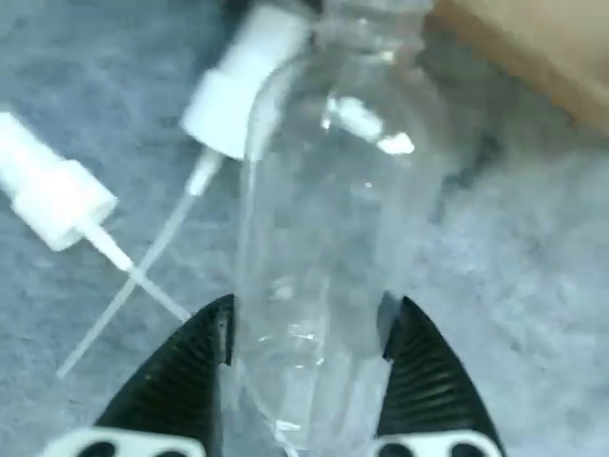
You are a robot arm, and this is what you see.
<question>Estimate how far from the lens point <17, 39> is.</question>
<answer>120 millimeters, roughly.</answer>
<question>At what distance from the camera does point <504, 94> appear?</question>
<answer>It's roughly 124 millimeters from the lens.</answer>
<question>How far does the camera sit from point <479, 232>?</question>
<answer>139 millimeters.</answer>
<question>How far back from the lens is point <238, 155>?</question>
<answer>Its depth is about 118 millimeters.</answer>
